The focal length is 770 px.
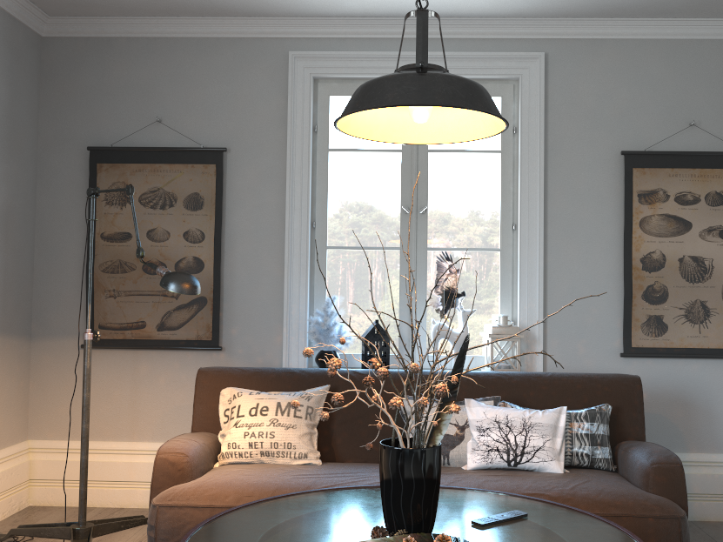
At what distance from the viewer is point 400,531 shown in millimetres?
2132

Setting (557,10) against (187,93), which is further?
(187,93)

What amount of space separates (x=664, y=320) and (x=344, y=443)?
189 cm

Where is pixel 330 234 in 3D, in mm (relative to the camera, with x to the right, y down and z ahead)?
(-177, -207, 4387)

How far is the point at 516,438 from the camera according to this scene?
3.29 metres

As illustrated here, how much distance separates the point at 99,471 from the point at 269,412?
1408mm

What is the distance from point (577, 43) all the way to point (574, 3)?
1.07 ft

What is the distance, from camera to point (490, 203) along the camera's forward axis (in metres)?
4.33

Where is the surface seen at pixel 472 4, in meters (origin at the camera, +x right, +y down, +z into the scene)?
(0.59, -1.41, 4.07)

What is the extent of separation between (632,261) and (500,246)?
2.38 ft

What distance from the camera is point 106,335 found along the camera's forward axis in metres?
4.38

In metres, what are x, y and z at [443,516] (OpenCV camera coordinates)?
(0.26, 0.77, 2.42)

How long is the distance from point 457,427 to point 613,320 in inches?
52.7

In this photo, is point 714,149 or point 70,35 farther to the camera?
point 70,35

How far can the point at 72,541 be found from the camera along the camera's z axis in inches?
123

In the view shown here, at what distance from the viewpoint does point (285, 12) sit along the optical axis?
4258mm

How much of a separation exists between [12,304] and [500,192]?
2.73m

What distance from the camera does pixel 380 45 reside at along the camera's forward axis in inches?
172

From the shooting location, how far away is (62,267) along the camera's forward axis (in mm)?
4442

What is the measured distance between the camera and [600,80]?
168 inches
